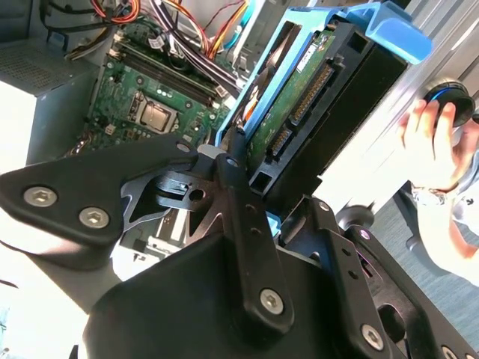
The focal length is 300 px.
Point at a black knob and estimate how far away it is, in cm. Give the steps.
Location: (453, 91)
Edges: (439, 84), (464, 123)
Size in pixels = sqrt((464 - 439)^2 + (123 - 84)^2) = 46 px
Physical size ≈ 6.4 cm
Distance from the camera = focal length * physical size / size in pixels = 300 * 6.4 / 46 = 41.7 cm
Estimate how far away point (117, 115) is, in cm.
44.3
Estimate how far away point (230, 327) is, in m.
0.06
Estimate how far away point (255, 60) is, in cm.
39.9
